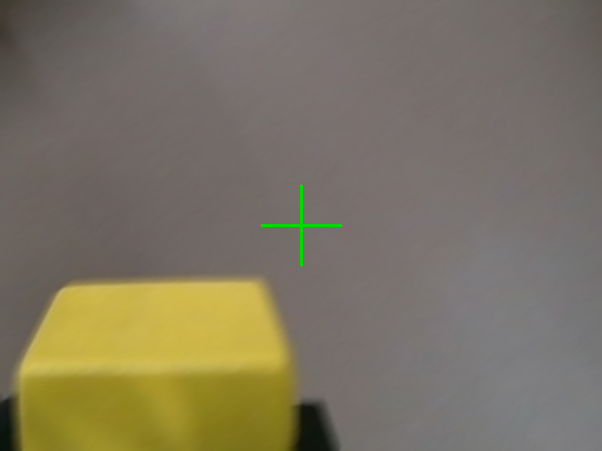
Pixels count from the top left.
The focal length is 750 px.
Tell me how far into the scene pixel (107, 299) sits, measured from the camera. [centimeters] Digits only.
18.2

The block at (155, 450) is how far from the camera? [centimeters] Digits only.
15.6

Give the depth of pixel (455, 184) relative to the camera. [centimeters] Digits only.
57.4

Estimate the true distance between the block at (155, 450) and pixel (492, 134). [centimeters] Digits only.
46.2

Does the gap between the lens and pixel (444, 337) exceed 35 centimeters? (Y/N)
Y.

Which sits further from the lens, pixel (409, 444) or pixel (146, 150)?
pixel (409, 444)

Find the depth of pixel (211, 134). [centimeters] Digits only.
53.3

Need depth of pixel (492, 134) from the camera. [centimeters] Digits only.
56.9

